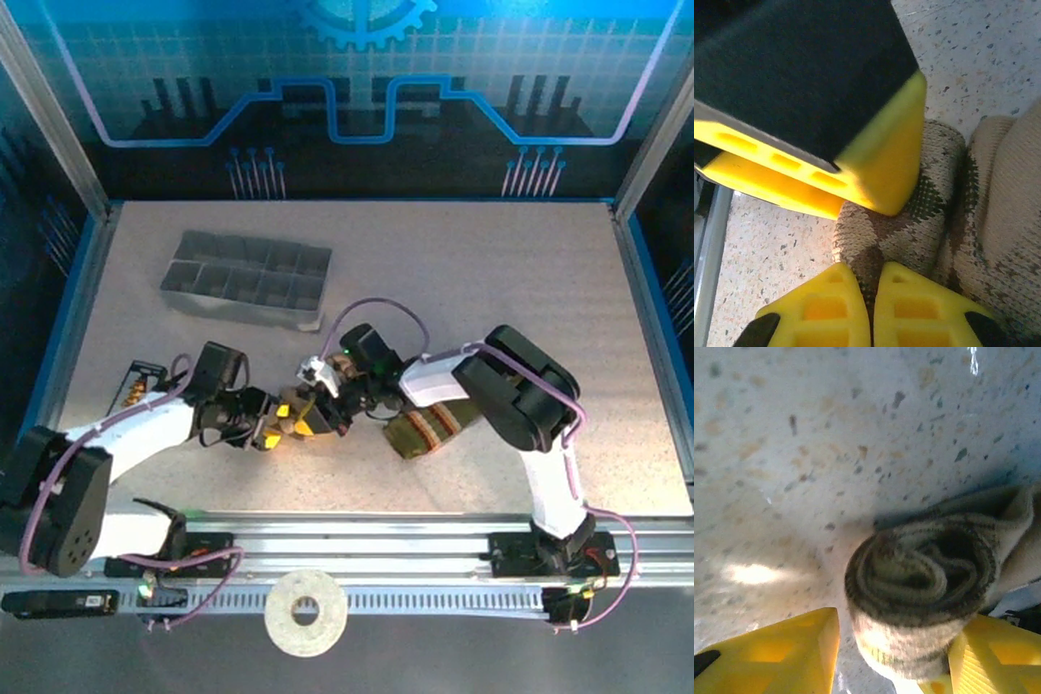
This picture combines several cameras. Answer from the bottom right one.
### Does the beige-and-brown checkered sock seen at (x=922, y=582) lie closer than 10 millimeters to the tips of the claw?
No.

